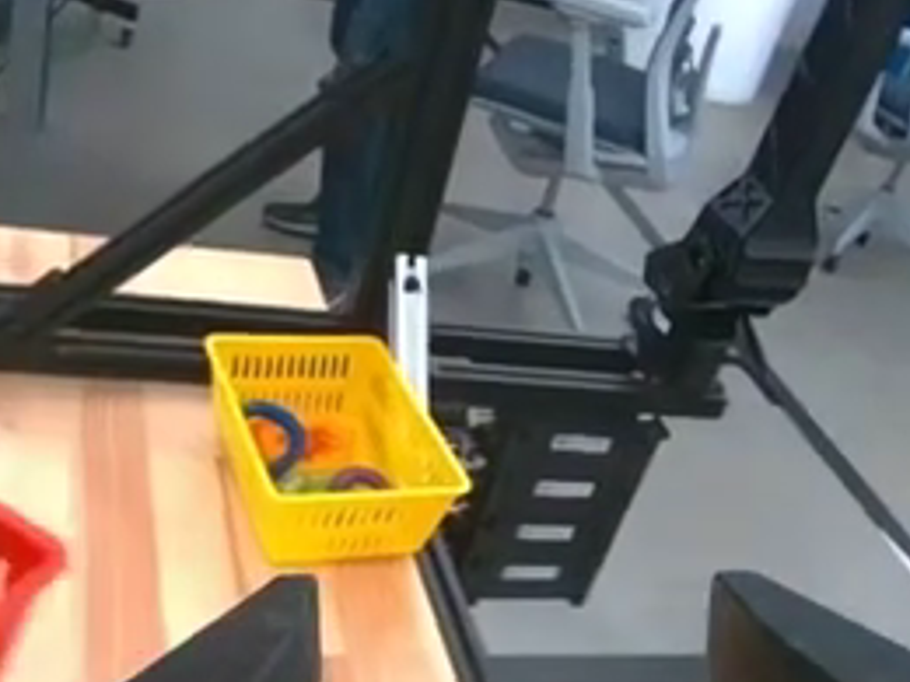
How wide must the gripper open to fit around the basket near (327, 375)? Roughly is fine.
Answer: 0.12 metres
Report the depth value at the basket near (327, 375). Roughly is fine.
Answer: 0.71 metres
